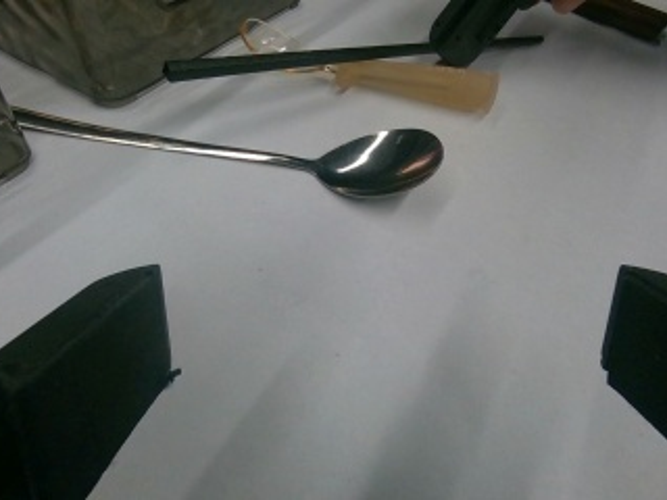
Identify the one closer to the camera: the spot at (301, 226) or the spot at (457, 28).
spot at (301, 226)
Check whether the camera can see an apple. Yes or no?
No.
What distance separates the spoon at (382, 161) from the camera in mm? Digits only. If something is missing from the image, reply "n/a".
171
